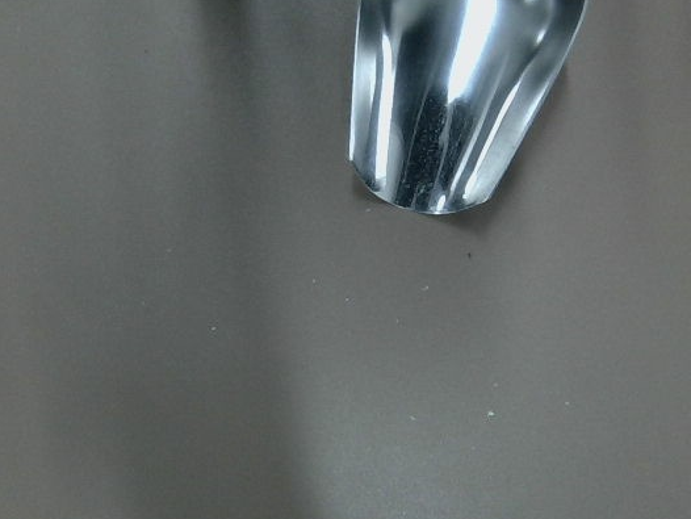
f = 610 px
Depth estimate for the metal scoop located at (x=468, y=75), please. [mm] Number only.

274

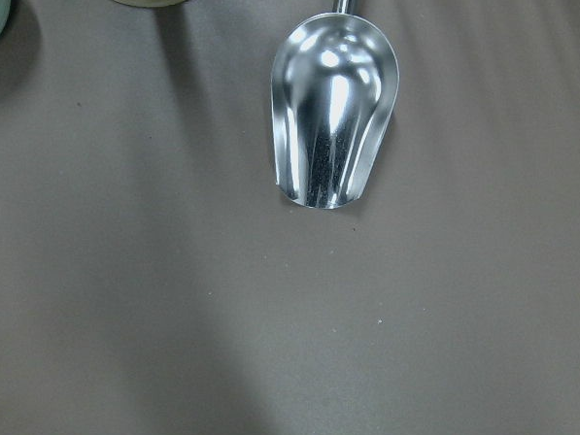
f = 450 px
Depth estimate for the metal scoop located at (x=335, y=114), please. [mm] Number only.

351

